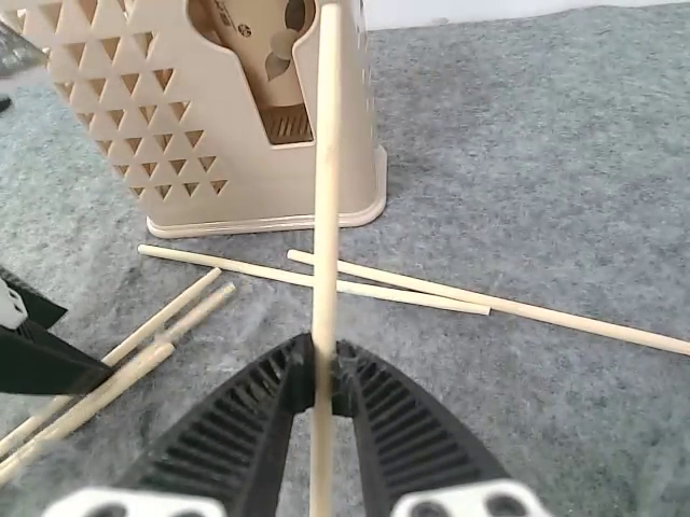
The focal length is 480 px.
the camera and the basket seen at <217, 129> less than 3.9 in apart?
no

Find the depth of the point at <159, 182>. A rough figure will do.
10 in

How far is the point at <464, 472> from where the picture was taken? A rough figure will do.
3 in

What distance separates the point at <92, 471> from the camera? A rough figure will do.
8 in

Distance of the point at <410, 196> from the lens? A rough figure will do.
11 in

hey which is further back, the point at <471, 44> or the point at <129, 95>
the point at <471, 44>

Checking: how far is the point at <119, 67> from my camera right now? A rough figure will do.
8 in

